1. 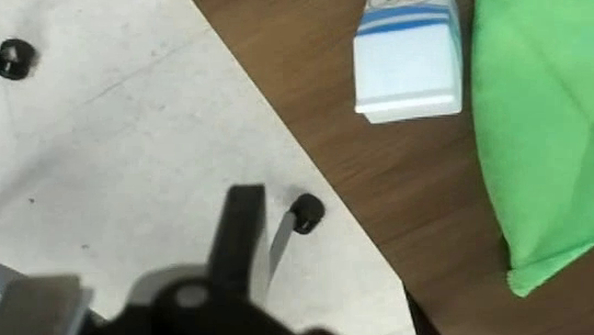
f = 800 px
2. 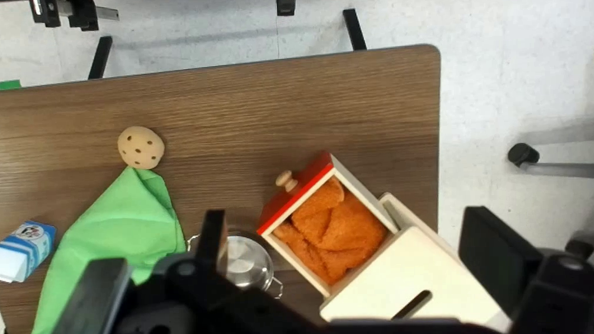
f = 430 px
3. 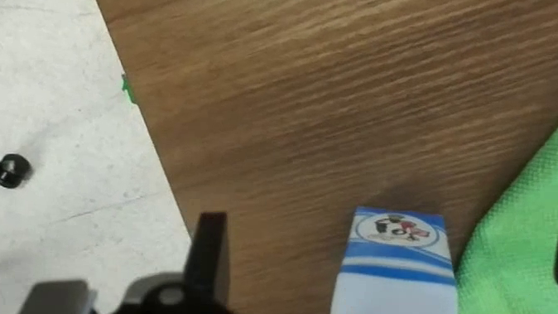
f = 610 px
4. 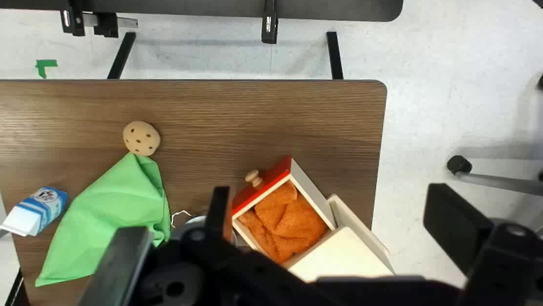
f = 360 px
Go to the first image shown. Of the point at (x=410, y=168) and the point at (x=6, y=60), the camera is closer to the point at (x=410, y=168).
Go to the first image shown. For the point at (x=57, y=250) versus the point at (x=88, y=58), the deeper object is the point at (x=57, y=250).
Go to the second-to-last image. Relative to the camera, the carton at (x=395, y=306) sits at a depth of 17.9 cm.
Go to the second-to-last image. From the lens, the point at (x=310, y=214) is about 27.1 cm away.
